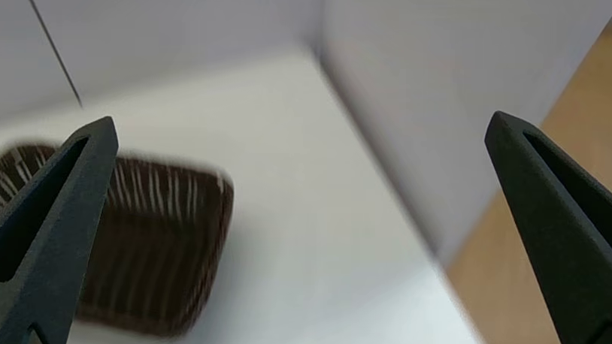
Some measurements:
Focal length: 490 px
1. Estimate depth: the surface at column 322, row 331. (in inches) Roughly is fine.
21
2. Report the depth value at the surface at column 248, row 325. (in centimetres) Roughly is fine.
54
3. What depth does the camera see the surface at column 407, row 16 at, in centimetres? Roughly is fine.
56
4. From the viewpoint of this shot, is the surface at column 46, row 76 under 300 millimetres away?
no
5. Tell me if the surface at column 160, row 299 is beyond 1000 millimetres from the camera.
no
